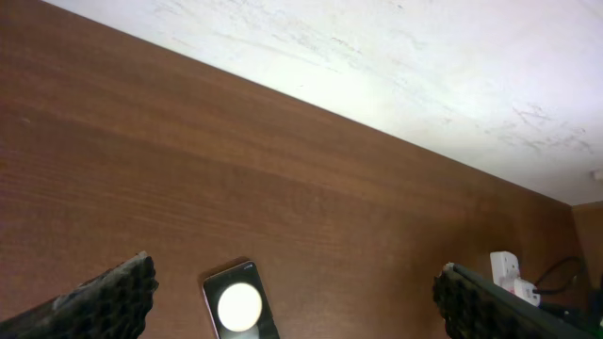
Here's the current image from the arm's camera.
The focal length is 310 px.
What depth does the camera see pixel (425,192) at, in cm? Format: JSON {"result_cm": 61.5}
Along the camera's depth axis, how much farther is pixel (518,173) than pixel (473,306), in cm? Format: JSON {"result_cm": 65.3}
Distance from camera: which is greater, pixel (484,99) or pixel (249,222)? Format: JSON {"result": "pixel (484,99)"}
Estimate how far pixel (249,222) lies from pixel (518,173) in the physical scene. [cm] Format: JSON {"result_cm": 67.6}
